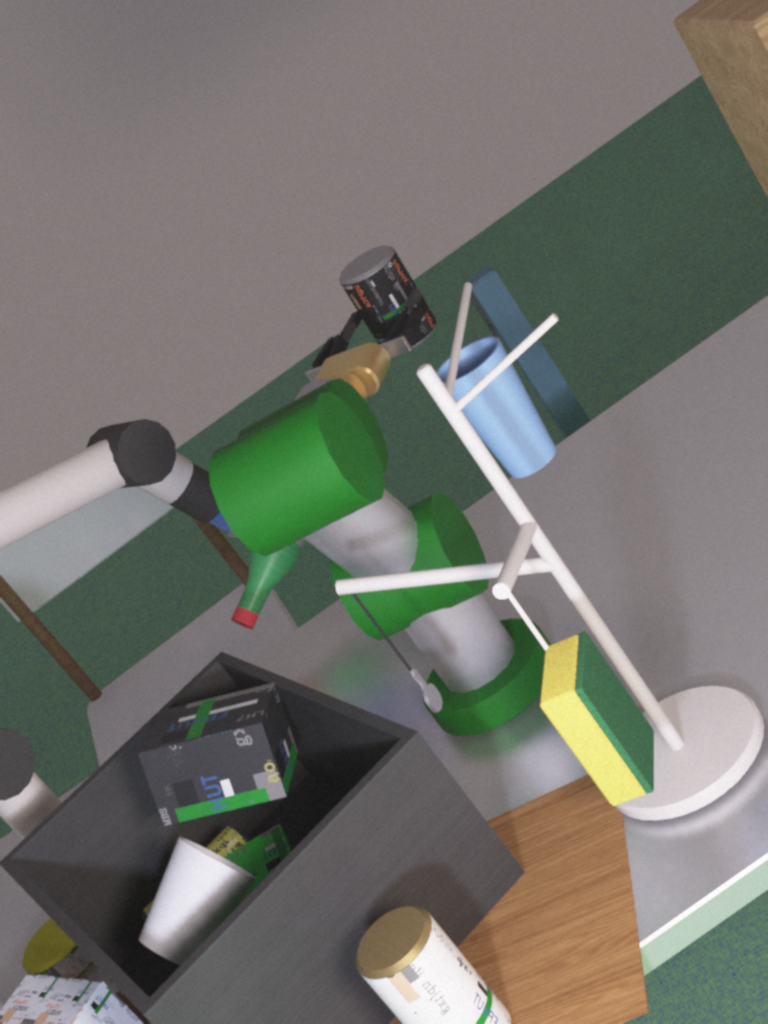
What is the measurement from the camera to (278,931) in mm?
1184

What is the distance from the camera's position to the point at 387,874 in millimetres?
1228

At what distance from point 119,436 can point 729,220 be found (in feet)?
10.052

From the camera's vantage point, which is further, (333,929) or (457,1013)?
(333,929)

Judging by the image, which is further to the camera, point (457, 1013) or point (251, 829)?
point (251, 829)

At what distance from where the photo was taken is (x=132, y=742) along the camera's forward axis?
152.8cm

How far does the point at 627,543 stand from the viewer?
5.381 feet

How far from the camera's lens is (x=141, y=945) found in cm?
154.6

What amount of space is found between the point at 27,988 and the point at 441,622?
0.524 meters

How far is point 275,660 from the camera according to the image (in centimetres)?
190.9

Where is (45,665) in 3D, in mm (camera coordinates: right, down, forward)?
(-1047, 475, 4741)

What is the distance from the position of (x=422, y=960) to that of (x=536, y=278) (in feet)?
13.342

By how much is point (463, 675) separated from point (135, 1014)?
0.450 meters

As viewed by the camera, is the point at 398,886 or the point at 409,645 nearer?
the point at 398,886

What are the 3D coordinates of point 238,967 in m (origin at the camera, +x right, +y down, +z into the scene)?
(-0.111, 0.348, 1.170)

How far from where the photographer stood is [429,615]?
57.96 inches

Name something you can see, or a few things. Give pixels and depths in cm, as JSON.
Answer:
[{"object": "can", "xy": [383, 292], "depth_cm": 175.1}, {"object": "sponge", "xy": [598, 719], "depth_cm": 107.1}]

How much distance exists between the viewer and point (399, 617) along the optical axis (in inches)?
57.74
